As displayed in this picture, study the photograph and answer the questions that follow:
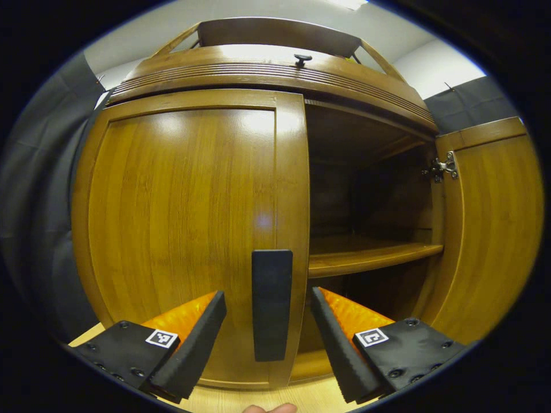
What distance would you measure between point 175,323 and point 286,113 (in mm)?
225

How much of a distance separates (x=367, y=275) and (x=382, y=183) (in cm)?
30.4

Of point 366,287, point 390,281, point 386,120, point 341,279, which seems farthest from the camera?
point 341,279

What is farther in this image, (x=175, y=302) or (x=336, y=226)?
(x=336, y=226)

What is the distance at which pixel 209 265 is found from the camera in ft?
0.48

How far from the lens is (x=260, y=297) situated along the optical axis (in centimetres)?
11.8

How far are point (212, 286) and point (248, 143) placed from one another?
0.504 feet

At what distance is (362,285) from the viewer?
1.564 ft

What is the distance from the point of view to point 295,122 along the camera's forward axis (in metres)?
0.17

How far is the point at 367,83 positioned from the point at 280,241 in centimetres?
29.6

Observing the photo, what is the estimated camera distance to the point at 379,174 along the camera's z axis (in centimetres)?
43.8

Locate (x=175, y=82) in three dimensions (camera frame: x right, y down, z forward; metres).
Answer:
(-0.119, -0.174, 0.149)

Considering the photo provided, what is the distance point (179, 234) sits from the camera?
5.68 inches

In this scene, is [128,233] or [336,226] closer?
[128,233]

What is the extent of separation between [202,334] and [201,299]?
0.04 meters

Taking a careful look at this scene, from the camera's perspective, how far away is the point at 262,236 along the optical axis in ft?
0.51

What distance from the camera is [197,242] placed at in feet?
0.48

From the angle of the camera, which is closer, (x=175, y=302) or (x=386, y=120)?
(x=175, y=302)

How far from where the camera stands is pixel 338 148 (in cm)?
35.8

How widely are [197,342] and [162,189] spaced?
142mm

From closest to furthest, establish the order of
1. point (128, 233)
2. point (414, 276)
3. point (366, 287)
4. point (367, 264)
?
1. point (128, 233)
2. point (367, 264)
3. point (414, 276)
4. point (366, 287)

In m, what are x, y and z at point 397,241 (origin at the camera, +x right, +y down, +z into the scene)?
(0.280, 0.088, 0.346)

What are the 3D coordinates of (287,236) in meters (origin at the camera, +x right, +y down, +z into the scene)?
(0.010, 0.030, 0.159)
